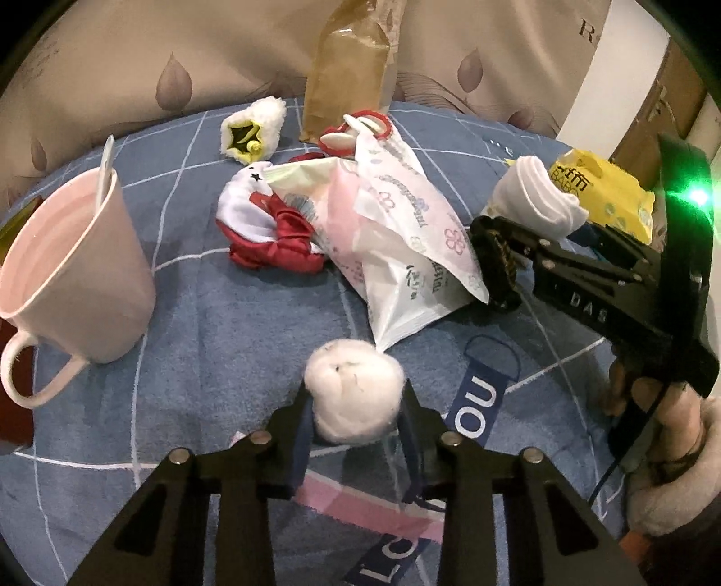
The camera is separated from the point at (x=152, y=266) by 149 mm.
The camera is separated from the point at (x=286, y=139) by 241 mm.
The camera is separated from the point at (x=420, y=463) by 70 mm.
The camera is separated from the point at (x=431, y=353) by 147 mm.
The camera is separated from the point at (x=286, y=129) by 253 mm.
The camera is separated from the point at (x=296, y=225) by 135 mm.
